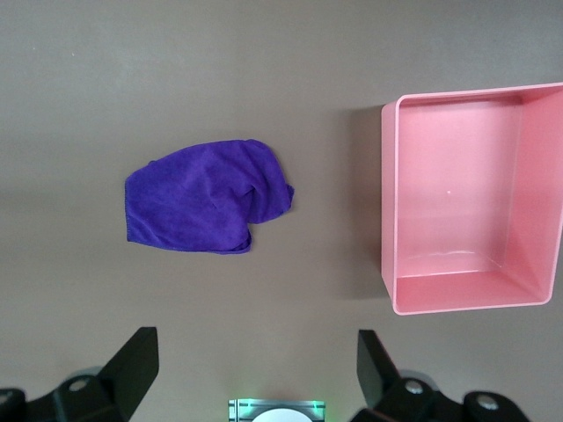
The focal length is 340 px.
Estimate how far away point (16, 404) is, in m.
0.098
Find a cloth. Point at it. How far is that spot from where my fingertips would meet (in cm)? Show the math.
Where the fingertips would meet: at (261, 336), depth: about 16.4 cm
Cloth: at (194, 201), depth: about 56.9 cm
Ahead = object depth - fingertip depth = 56.9 - 16.4 = 40.5 cm
Right of the fingertips: about -13.8 cm
Down from the fingertips: about -7.8 cm
Total distance = sqrt(ahead^2 + right^2 + down^2) = sqrt(40.5^2 + (-13.8)^2 + (-7.8)^2) = 43.5 cm
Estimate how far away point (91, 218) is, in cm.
58.0
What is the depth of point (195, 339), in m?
0.650
